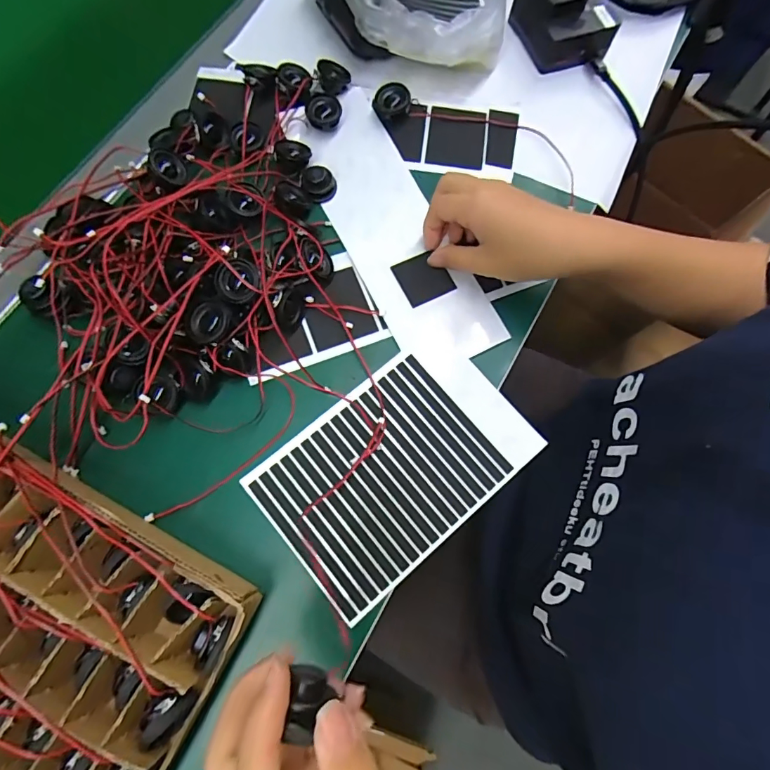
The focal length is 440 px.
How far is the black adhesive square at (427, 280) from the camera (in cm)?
34.7
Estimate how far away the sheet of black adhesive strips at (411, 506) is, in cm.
31.3
